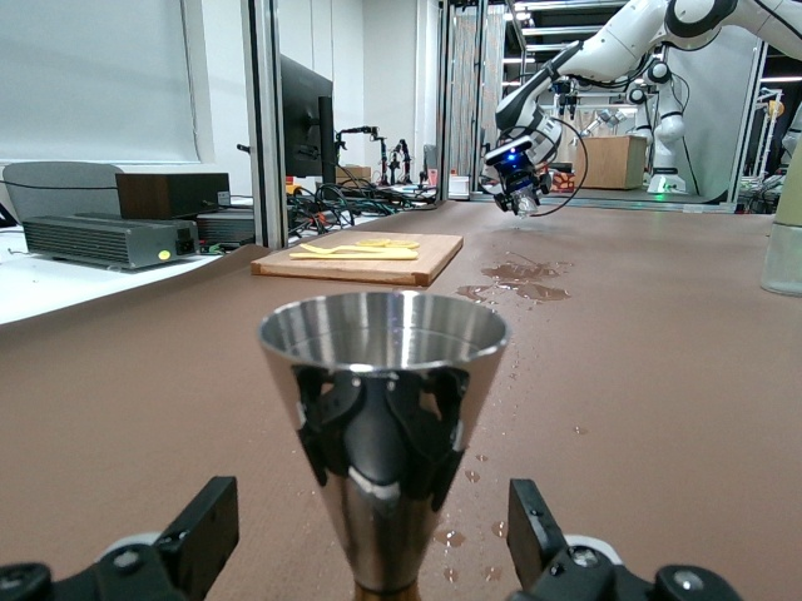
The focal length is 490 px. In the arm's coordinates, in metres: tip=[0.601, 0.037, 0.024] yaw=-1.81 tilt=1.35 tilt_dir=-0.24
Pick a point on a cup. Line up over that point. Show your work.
Cup: pixel (381, 413)
Going straight down, the gripper lands at: (377, 579)
Error right in the picture ≈ 0.007 m
Error up in the picture ≈ -0.065 m, after correcting for the viewing angle (in raw pixels, the point is above the landing spot)
Picture right, in the arm's axes = (cos(yaw), sin(yaw)) = (cos(-1.81), sin(-1.81)) = (-0.237, -0.972)
Picture up, in the arm's axes = (-sin(yaw), cos(yaw)) = (0.972, -0.237)
Move = error right * picture right + error up * picture up = 0.007 * (-0.237, -0.972) + (-0.065) * (0.972, -0.237) = (-0.065, 0.009) m
Target = tip + move = (0.601, 0.037) + (-0.065, 0.009) = (0.536, 0.046) m
Length of the move = sqrt((-0.065)^2 + 0.009^2) = 0.066 m
Lined up already (within 0.02 m)? 0.066 >= 0.02, so no
